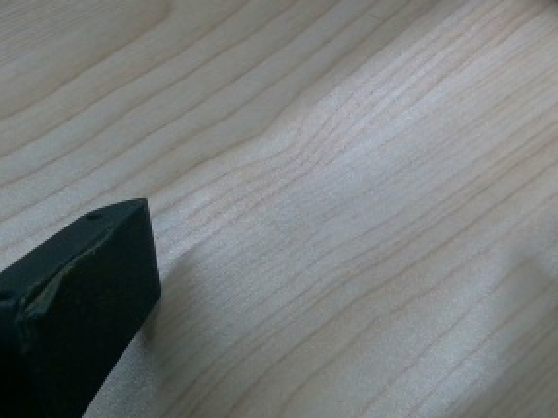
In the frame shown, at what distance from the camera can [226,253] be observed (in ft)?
0.35

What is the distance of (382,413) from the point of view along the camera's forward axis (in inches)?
3.43

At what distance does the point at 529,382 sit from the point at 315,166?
72 mm

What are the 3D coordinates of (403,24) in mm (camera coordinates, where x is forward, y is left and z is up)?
(132, -40, 59)

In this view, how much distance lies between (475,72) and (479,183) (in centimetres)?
3.8

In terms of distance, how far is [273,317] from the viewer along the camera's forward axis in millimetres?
98

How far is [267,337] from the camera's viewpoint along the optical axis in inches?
3.81

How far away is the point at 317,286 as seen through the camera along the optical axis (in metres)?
0.10

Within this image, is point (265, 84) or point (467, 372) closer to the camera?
point (467, 372)

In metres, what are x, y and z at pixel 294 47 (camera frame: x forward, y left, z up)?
(0.132, -0.005, 0.050)

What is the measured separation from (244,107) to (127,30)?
0.05 m

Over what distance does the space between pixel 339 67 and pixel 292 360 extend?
8.5 cm

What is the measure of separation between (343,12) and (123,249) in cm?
10.4

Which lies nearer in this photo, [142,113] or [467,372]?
[467,372]

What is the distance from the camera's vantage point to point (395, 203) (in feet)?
0.35

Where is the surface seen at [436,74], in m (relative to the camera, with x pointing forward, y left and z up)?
(0.123, -0.047, 0.040)

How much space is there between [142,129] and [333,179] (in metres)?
0.06

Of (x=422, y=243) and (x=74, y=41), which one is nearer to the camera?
(x=422, y=243)

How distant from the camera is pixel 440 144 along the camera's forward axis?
0.11 m

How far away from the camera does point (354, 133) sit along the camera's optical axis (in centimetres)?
11.7

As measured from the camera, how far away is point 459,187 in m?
0.11
